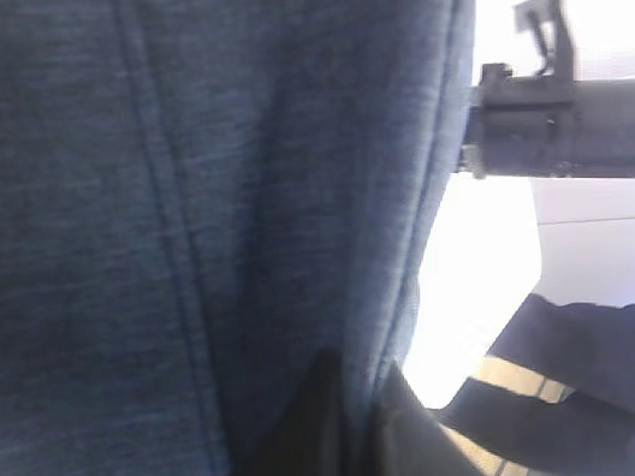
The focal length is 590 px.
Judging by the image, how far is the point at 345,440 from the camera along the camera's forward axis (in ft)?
0.306

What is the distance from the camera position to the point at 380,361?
0.103 m

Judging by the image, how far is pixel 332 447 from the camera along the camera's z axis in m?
0.084

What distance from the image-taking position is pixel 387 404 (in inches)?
3.68

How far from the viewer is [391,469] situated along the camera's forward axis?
77mm

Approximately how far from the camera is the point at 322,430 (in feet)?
0.283

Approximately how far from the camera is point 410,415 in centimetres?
9.0

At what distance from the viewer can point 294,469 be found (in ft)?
0.252

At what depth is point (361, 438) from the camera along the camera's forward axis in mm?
93
